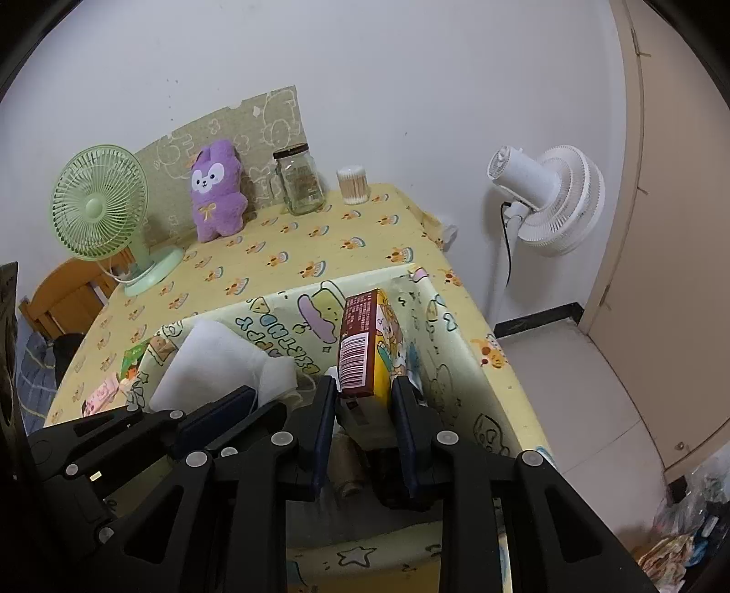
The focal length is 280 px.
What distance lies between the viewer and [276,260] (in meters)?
0.408

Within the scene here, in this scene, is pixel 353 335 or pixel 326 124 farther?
pixel 326 124

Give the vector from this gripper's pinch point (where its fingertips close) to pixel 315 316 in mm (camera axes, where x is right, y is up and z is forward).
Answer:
(-31, 35, 47)

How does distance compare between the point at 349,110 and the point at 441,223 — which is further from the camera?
the point at 441,223

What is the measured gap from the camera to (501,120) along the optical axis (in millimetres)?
526

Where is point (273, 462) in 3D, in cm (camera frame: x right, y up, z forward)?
(-2.5, -4.1, 6.8)

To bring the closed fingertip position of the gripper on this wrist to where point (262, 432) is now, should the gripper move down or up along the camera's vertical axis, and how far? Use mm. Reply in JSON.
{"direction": "down", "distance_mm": 19}

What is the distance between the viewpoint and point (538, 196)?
48.7 cm

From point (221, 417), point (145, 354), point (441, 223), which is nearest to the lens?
point (221, 417)

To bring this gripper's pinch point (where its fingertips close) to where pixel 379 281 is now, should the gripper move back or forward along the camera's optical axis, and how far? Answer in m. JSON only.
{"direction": "forward", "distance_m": 0.040}

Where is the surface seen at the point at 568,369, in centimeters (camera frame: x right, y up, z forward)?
(85.7, -22.9, 92.7)

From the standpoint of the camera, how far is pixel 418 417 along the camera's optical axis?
9.0 centimetres

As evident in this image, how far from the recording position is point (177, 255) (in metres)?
0.508

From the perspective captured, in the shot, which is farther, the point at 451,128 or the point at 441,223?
the point at 441,223

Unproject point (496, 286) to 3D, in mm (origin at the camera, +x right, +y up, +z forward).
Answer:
(373, 77, 724)

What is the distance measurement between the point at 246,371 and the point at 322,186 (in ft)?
1.870

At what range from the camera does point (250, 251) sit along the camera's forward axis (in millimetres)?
455

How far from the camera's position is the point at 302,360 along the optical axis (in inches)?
7.71

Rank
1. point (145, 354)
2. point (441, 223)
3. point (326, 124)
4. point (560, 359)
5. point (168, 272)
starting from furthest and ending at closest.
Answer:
point (560, 359), point (441, 223), point (326, 124), point (168, 272), point (145, 354)

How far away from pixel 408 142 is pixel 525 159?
273 millimetres

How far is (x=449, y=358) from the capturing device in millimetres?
122

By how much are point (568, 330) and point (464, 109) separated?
107.0cm

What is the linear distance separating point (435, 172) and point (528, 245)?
0.287m

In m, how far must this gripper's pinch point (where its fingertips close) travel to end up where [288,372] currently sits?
0.047

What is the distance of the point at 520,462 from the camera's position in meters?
0.064

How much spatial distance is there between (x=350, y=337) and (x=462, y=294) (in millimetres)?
204

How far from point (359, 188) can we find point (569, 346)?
1.116m
